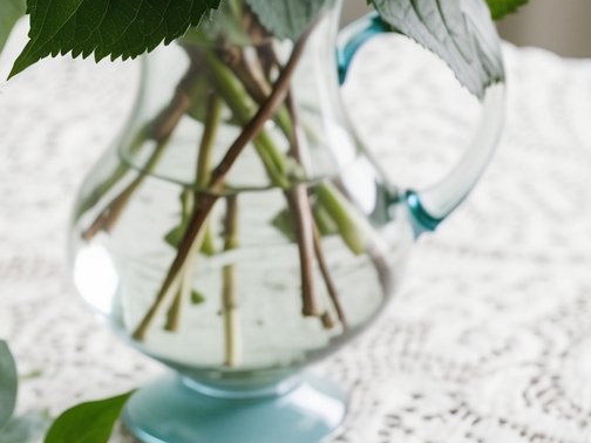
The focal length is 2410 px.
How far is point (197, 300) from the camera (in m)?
1.02
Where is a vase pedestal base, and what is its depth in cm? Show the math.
Position in the image: (235, 417)
Opposite edges: (124, 417), (344, 417)
Span in pixels = 344 - 124 = 220 px
Real span ≈ 9.6 cm
Distance from the camera = focal length · real span / span in pixels = 2410 · 9.6 / 220 = 105.2 cm
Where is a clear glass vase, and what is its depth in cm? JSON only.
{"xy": [248, 233], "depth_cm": 101.6}
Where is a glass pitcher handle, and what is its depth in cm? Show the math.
Position in the image: (469, 161)
Opposite edges: (360, 18), (469, 192)
Span in pixels = √((469 - 360)² + (192 - 18)²) = 205 px
Real span ≈ 8.9 cm
Distance from the camera = focal length · real span / span in pixels = 2410 · 8.9 / 205 = 104.6 cm
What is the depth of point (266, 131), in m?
1.03
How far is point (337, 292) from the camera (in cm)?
102.6
